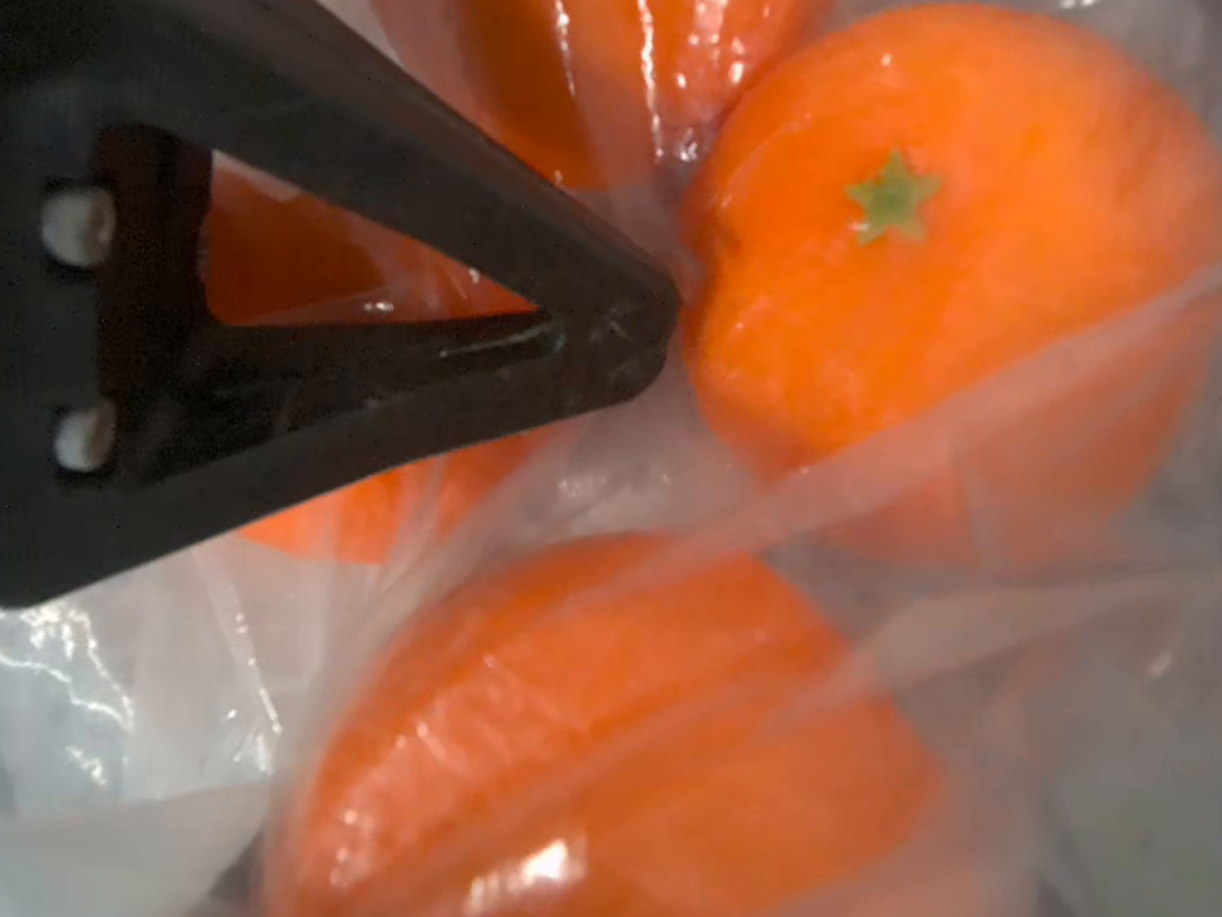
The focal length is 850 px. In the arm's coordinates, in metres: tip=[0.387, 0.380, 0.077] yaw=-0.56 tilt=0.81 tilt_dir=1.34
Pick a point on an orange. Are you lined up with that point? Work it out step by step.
Orange: pixel (953, 195)
Where the gripper would land, going straight down: (734, 783)
Offset right in the picture ≈ 0.041 m
Offset up in the picture ≈ 0.073 m
Picture right, in the arm's axes = (cos(yaw), sin(yaw)) = (cos(-0.56), sin(-0.56)) = (0.847, -0.531)
Picture up, in the arm's axes = (-sin(yaw), cos(yaw)) = (0.531, 0.847)
Move = offset right × picture right + offset up × picture up = 0.041 × (0.847, -0.531) + 0.073 × (0.531, 0.847) = (0.073, 0.040) m
Goal = tip + move = (0.387, 0.380) + (0.073, 0.040) = (0.460, 0.420) m
Distance to move = √(0.073² + 0.040²) = 0.083 m
Lined up (within 0.02 m)? 0.083 ≥ 0.02, so no
